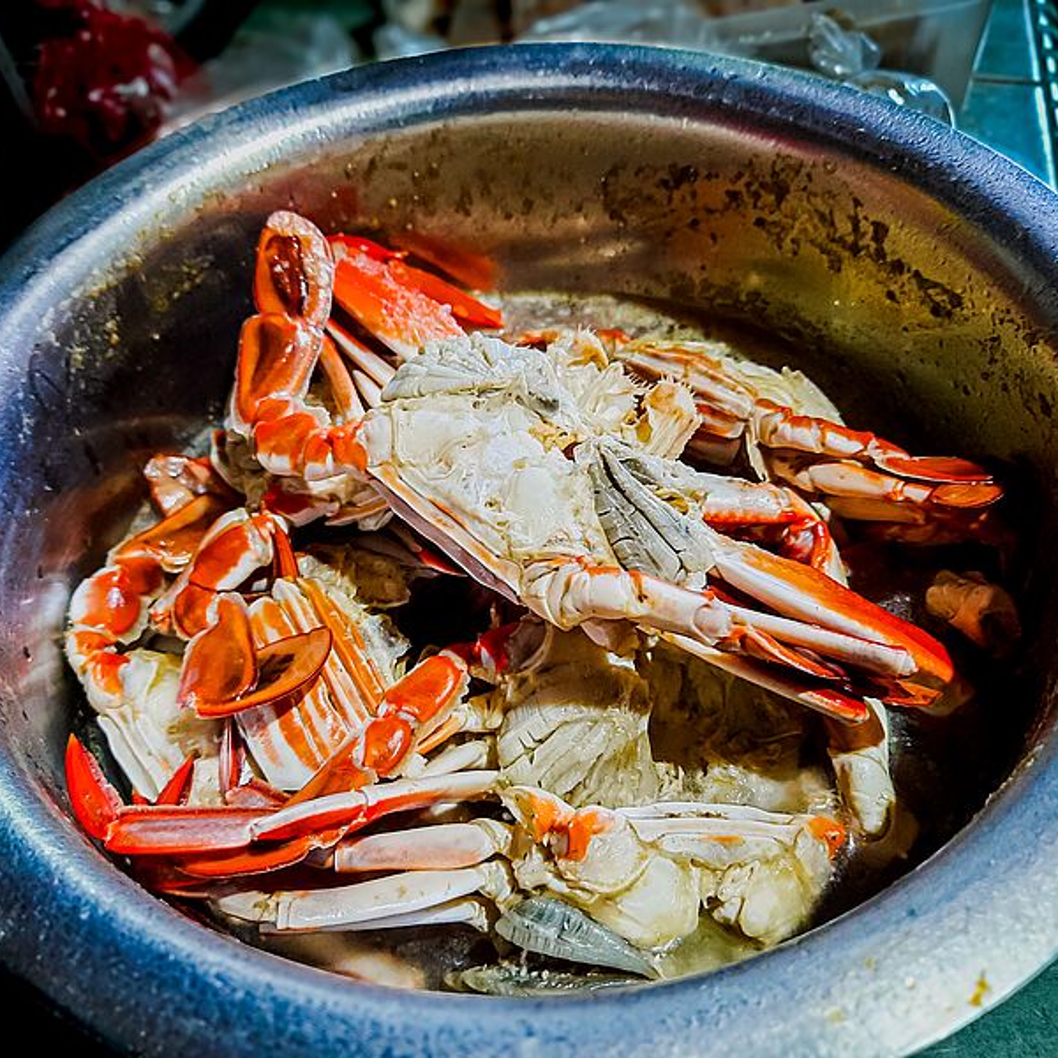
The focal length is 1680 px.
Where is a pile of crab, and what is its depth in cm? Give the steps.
Pixel: (559, 672)
Opposite edges: (73, 623), (1004, 623)
Apparent span = 1004 - 73 = 931 px
Real span ≈ 20.4 cm
Distance from the camera = focal length × real span / apparent span = 1680 × 20.4 / 931 = 36.8 cm
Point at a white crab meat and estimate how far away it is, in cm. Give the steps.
Pixel: (676, 866)
Opposite edges: (517, 859), (831, 877)
Apparent span = √((831 - 517)² + (877 - 859)²) = 315 px
Real span ≈ 6.5 cm
Distance from the camera = focal length × real span / apparent span = 1680 × 6.5 / 315 = 34.7 cm
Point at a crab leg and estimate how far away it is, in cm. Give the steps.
Pixel: (371, 901)
Opposite edges: (223, 912), (512, 884)
Apparent span = √((512 - 223)² + (912 - 884)²) = 290 px
Real span ≈ 6.0 cm
Distance from the camera = focal length × real span / apparent span = 1680 × 6.0 / 290 = 34.8 cm
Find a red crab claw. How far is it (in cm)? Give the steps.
Pixel: (371, 804)
Opposite edges: (253, 829), (496, 776)
Apparent span = √((496 - 253)² + (829 - 776)²) = 249 px
Real span ≈ 5.1 cm
Distance from the camera = focal length × real span / apparent span = 1680 × 5.1 / 249 = 34.4 cm
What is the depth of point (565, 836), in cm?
34.1
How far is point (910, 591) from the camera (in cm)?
40.2
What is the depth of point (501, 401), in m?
0.373
